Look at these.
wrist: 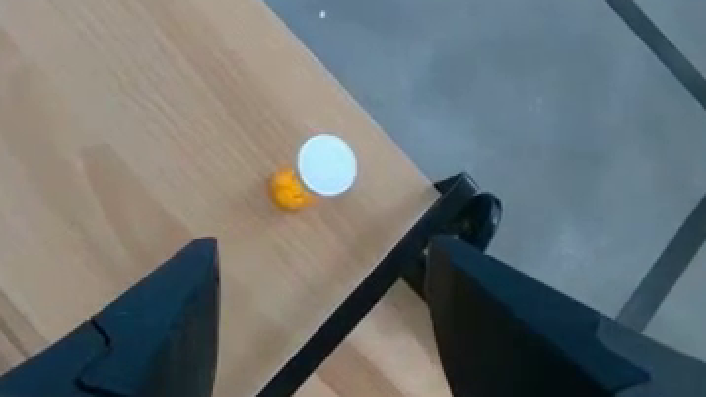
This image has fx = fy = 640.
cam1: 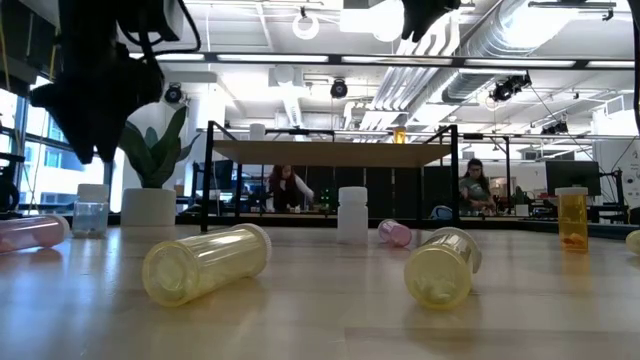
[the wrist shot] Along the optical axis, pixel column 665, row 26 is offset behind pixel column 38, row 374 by 1806 mm.
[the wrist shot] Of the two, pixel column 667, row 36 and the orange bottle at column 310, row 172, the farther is pixel column 667, row 36.
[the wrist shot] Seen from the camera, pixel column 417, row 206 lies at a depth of 354 mm.
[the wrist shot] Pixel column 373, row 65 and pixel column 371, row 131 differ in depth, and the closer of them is pixel column 371, row 131.
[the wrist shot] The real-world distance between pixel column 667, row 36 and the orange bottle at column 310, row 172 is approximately 1872 mm.
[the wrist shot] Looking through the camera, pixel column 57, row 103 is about 296 mm away.
